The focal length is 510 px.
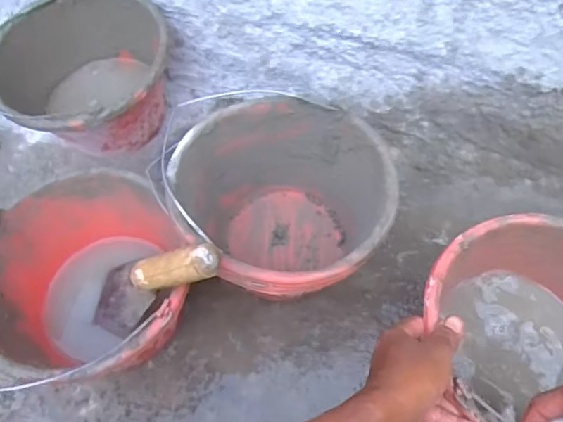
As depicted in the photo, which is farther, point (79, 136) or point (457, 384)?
point (79, 136)

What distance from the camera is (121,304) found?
0.630m

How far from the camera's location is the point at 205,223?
65.3cm

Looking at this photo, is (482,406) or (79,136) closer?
(482,406)

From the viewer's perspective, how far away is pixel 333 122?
0.601 metres

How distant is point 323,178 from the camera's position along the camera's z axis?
0.699 metres

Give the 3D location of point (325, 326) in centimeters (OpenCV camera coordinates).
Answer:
(5.7, 14.9, 65.0)

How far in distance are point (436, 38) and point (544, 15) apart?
0.120 meters

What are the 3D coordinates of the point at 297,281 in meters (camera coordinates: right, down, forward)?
(0.015, 0.069, 0.494)

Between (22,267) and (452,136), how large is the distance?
2.026 ft

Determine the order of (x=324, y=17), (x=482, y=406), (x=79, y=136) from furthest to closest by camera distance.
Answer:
(x=79, y=136)
(x=324, y=17)
(x=482, y=406)

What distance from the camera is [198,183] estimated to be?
61.3cm

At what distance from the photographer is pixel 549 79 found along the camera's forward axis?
0.622 metres

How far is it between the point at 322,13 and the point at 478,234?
1.160ft

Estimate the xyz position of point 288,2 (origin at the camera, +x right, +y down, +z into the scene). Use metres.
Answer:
(0.009, -0.278, 0.674)

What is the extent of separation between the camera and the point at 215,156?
0.633 meters

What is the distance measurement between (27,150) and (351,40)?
21.87 inches

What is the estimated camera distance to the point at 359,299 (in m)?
0.672

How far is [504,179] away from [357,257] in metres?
0.360

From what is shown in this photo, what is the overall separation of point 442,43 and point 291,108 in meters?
0.209

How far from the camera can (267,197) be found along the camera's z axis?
28.48 inches

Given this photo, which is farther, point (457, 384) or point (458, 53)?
point (458, 53)

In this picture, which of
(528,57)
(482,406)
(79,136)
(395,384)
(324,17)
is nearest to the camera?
(395,384)
